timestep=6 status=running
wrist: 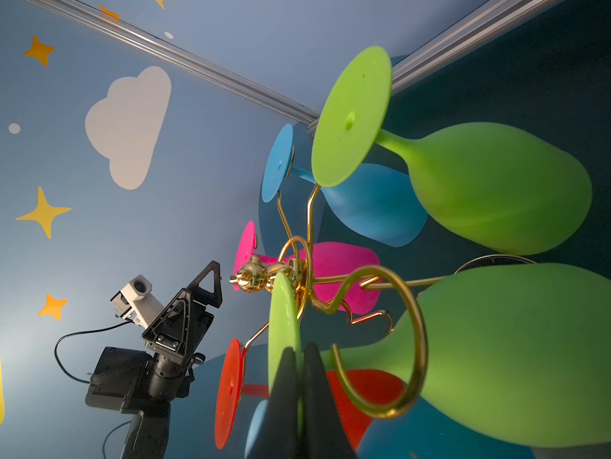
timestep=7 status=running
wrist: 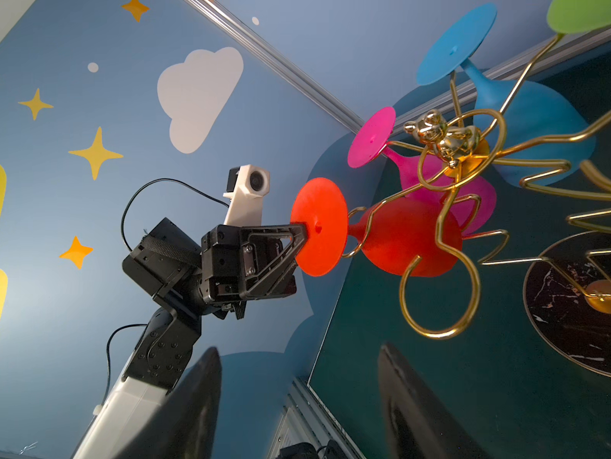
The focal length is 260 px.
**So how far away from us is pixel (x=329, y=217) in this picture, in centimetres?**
19.8

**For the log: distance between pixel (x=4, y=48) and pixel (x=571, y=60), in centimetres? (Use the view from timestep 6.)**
103.3

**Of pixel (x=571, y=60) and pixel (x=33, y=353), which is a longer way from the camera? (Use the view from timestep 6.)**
pixel (x=33, y=353)

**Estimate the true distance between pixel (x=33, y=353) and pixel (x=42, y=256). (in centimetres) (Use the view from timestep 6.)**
21.4

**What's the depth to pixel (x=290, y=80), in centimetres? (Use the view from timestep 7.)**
74.7

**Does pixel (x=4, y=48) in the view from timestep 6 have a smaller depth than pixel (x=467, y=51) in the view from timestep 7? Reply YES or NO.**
NO.

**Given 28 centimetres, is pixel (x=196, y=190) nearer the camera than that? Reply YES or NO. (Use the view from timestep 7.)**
NO.

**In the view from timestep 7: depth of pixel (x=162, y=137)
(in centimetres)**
61.6

